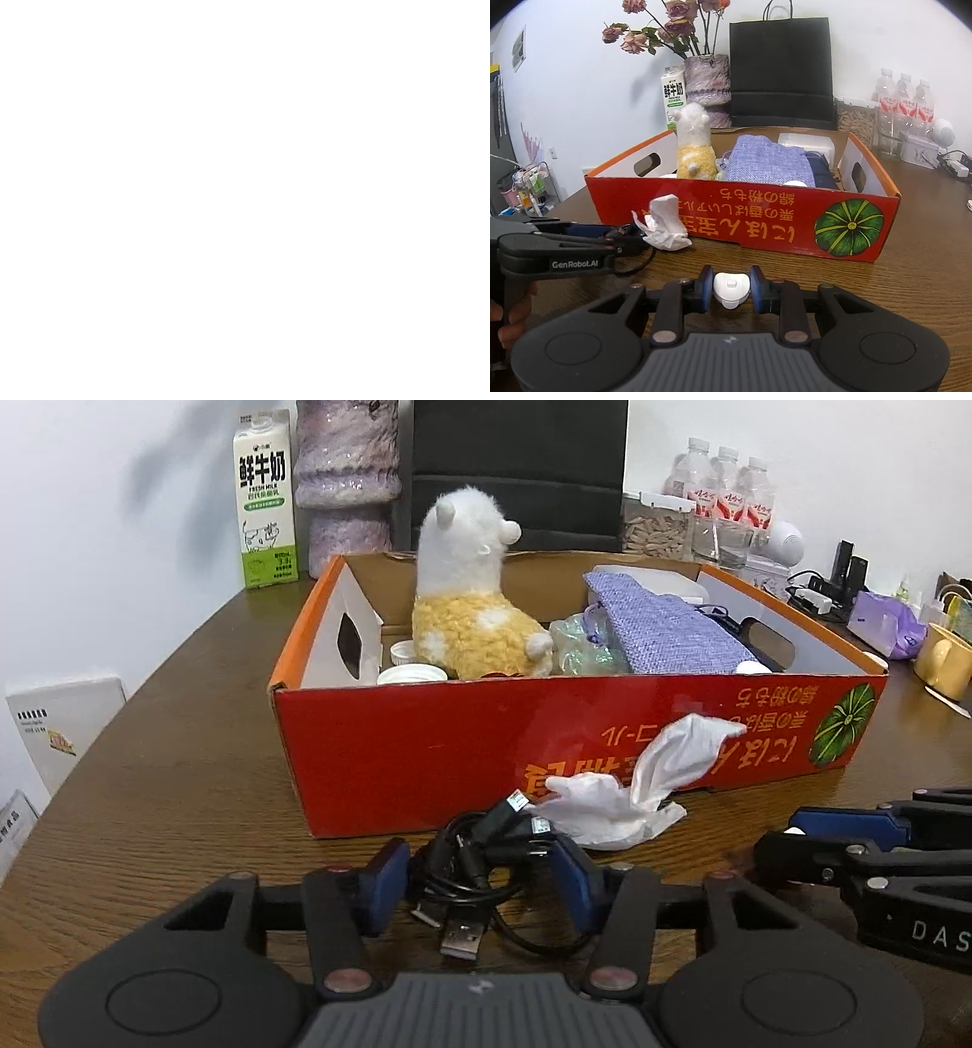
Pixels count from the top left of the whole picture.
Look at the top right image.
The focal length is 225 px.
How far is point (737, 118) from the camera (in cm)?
54.4
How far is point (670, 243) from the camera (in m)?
0.200
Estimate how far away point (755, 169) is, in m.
0.237
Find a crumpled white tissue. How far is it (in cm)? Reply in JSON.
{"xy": [665, 223], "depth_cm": 19.4}
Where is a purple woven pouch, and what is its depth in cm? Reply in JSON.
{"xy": [767, 160], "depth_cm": 24.5}
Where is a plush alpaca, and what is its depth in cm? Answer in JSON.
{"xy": [695, 151], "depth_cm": 30.1}
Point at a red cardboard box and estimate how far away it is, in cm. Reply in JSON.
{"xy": [761, 217], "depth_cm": 18.4}
